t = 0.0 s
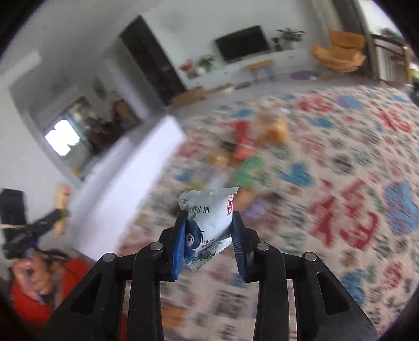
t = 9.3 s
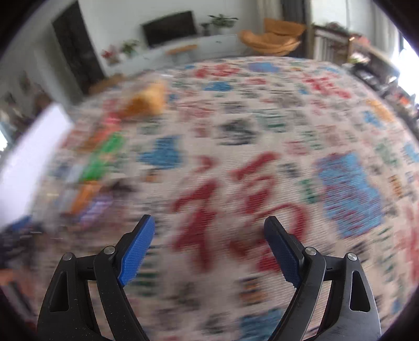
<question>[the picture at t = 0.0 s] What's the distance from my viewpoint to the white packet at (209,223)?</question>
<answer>The white packet at (209,223) appears at a camera distance of 10.4 cm.</answer>
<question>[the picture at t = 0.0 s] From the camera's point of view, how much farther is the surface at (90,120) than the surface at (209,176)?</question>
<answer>Subtracting the depth of the surface at (209,176) from that of the surface at (90,120) gives 336.3 cm.</answer>
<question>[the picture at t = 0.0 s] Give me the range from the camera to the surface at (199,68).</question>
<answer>The range from the camera to the surface at (199,68) is 262.4 cm.</answer>
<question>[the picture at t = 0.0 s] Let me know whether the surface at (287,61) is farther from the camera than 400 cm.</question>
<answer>no</answer>
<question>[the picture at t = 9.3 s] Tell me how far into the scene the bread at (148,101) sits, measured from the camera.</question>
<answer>Relative to the camera, the bread at (148,101) sits at a depth of 21.9 cm.</answer>
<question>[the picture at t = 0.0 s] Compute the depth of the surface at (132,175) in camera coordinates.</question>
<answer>The depth of the surface at (132,175) is 38.5 cm.</answer>
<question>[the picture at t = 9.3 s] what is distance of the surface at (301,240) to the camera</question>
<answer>Seen from the camera, the surface at (301,240) lies at a depth of 10.5 cm.</answer>
